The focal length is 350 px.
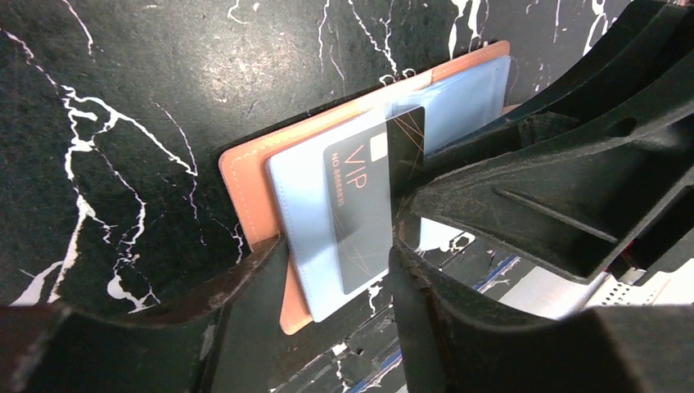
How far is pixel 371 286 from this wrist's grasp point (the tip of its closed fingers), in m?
0.074

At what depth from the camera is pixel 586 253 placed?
150mm

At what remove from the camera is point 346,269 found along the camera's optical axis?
173mm

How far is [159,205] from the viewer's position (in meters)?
0.115

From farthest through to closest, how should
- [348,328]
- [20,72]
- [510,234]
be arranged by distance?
[348,328]
[510,234]
[20,72]

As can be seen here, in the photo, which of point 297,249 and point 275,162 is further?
point 297,249

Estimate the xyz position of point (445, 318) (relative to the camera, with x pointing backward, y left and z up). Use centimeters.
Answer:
(-6.8, -2.0, -2.3)

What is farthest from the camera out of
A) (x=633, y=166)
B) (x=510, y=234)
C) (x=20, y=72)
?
(x=510, y=234)

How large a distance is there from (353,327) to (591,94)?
175 millimetres

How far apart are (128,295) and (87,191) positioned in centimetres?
4.2

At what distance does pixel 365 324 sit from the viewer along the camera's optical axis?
23.1cm

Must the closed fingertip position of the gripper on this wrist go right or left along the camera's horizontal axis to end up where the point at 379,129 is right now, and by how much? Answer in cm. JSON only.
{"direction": "right", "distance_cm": 1.8}

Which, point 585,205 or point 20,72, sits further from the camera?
point 585,205

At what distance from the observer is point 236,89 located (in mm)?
114

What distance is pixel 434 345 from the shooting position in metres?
0.074

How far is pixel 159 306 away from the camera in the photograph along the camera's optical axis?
7.5 cm

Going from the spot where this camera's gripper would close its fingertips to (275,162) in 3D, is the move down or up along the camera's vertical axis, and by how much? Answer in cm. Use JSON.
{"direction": "up", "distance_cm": 3.1}

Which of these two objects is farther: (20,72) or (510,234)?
(510,234)

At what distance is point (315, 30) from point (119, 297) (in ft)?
0.373

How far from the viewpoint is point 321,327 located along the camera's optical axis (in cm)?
19.9

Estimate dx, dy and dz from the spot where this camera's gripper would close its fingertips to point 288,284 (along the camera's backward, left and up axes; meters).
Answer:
(-0.011, 0.021, -0.021)

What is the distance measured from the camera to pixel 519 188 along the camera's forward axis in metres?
0.144

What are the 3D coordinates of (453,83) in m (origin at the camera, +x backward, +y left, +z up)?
(-0.164, -0.053, 0.054)

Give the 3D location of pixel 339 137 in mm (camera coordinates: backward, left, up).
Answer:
(-137, 1, 24)

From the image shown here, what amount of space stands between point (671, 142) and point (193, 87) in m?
0.155

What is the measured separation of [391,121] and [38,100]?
4.54 inches

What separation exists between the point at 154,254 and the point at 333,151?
7.4cm
